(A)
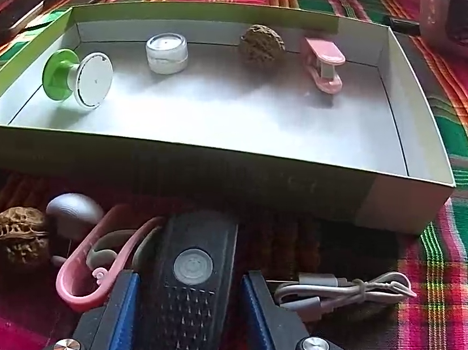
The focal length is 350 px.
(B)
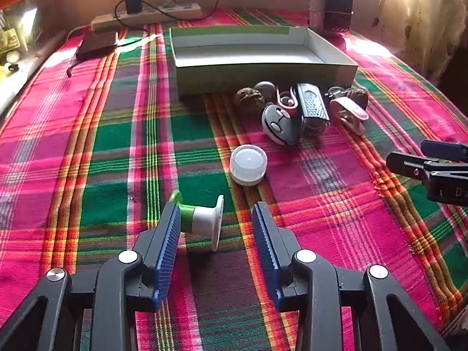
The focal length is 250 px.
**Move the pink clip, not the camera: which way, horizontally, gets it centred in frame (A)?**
right

